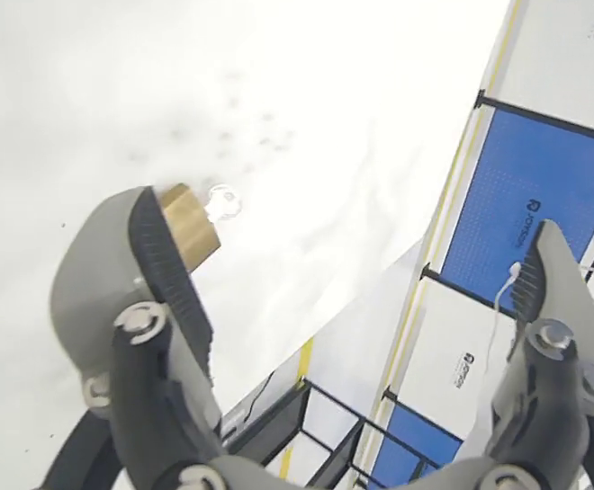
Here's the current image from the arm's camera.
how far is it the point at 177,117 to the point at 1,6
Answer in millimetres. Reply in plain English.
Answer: Measured point to point, the point at 177,117 and the point at 1,6 are 77 millimetres apart.
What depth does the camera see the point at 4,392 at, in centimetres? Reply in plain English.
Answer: Relative to the camera, the point at 4,392 sits at a depth of 20.1 centimetres.
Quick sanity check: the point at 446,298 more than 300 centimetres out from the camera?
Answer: Yes
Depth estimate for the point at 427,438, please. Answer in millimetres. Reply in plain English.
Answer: The camera is separated from the point at 427,438 by 4453 millimetres.
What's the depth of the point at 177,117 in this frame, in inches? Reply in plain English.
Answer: The camera sees the point at 177,117 at a depth of 7.8 inches.
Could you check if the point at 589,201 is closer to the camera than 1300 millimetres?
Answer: No
